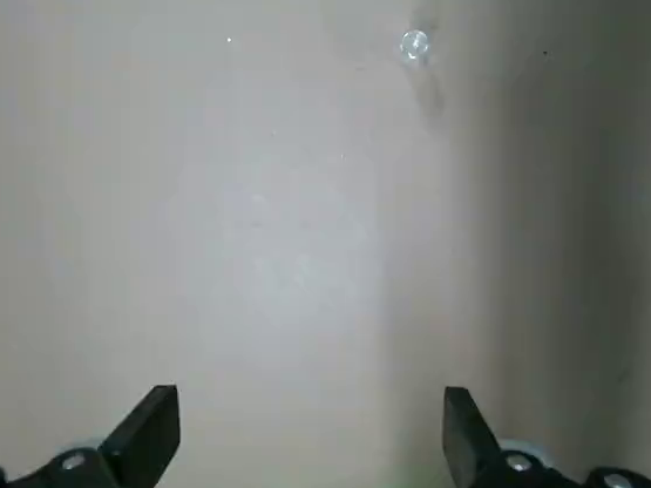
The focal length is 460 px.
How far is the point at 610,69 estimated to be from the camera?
455mm

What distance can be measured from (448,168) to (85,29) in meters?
0.437

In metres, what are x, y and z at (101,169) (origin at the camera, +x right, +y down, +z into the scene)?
(-0.274, -0.091, 0.562)

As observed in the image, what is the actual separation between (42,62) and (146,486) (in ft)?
1.876

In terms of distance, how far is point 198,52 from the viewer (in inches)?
19.92

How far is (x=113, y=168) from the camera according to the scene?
0.560m

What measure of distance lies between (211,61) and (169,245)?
228mm

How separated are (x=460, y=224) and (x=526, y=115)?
0.447ft

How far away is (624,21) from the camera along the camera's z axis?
0.442 m

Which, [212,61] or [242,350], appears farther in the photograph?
[242,350]

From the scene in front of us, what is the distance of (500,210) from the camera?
51.1cm

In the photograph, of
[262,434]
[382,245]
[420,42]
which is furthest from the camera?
[262,434]

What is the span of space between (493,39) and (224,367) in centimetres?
51.6

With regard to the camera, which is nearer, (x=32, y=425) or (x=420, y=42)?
(x=420, y=42)

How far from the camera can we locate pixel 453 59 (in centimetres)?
47.3

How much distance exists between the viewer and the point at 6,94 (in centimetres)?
55.0

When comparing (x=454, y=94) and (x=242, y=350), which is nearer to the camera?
(x=454, y=94)

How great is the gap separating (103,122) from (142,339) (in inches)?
11.32

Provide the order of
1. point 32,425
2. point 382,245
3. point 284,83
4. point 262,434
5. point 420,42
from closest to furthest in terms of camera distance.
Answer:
point 420,42 < point 284,83 < point 382,245 < point 262,434 < point 32,425

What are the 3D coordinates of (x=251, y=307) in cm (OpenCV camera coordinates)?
(-9.5, 8.3, 59.0)

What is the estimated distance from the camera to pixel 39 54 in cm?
53.1

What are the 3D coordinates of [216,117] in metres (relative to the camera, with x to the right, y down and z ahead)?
(-0.124, -0.144, 0.525)

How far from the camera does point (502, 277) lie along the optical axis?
53.3cm
